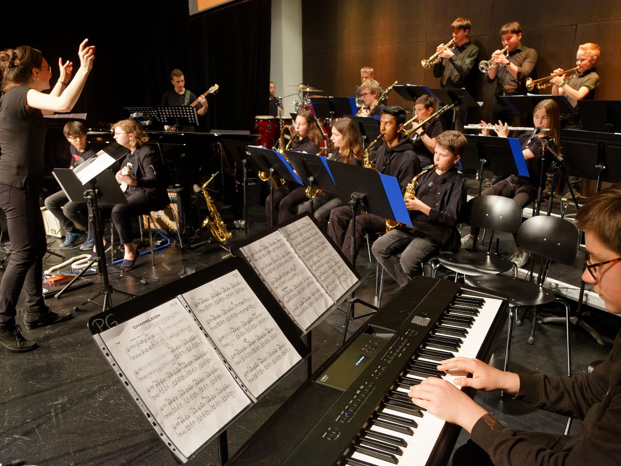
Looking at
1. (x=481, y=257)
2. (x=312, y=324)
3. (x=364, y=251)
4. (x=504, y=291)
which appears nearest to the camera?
(x=312, y=324)

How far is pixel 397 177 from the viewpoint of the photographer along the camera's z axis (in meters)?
3.93

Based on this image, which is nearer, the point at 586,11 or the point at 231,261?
the point at 231,261

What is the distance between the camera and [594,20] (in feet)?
17.2

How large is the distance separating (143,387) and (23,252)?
2.47m

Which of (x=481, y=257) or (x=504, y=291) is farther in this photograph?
(x=481, y=257)

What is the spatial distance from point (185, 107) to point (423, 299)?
4872mm

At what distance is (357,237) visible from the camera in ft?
13.0

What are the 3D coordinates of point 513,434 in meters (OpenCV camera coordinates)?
(0.49, 0.49, 1.07)

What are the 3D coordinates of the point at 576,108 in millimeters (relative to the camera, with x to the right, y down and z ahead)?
(2976, -1386, 4885)

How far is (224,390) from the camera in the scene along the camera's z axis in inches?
43.5

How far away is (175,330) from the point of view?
110cm

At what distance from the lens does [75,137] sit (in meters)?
4.81

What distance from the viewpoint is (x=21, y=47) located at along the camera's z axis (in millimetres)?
2798

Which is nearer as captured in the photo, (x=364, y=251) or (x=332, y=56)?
(x=364, y=251)

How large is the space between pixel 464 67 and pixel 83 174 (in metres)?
5.25

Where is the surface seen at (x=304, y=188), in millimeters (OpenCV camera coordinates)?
(-63, -504, 5036)

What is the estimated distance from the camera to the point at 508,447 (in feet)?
3.38

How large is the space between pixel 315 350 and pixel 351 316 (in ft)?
2.74

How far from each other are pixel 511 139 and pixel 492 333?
2.59 m

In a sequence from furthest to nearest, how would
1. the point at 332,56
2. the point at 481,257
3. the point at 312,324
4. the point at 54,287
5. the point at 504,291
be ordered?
the point at 332,56 → the point at 54,287 → the point at 481,257 → the point at 504,291 → the point at 312,324

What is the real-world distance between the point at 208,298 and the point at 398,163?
3124 millimetres

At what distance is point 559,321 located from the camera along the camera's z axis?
3212mm
